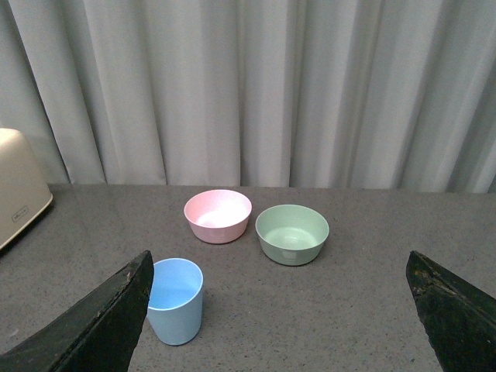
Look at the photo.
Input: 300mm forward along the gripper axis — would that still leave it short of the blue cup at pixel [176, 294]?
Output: nope
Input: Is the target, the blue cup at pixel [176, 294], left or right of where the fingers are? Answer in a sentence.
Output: To grasp the blue cup at pixel [176, 294], the jaws have to slide left.
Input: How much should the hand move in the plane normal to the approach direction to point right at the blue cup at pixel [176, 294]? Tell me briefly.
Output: Go 104mm left and 254mm down.
